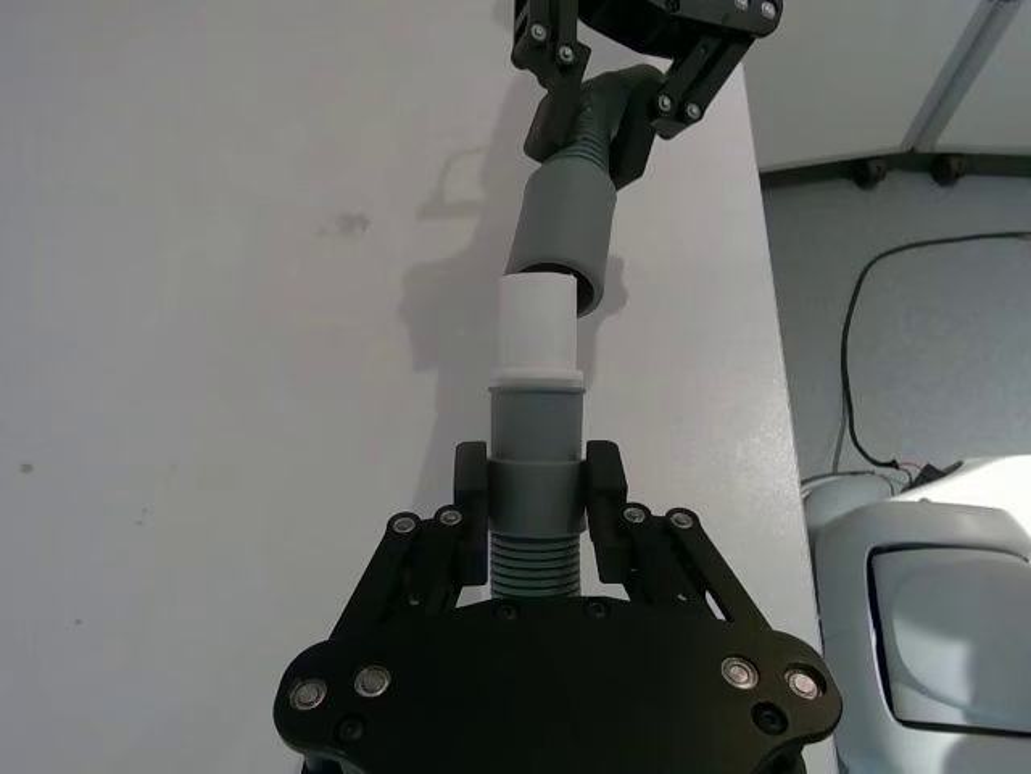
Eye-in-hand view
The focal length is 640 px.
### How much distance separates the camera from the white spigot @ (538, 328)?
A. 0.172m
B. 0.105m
A

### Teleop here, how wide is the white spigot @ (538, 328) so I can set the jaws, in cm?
2.1cm.

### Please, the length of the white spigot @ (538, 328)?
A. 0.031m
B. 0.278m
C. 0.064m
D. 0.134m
A

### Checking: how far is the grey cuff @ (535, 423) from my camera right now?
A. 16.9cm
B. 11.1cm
A

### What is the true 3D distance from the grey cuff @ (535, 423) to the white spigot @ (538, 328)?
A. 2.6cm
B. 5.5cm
A

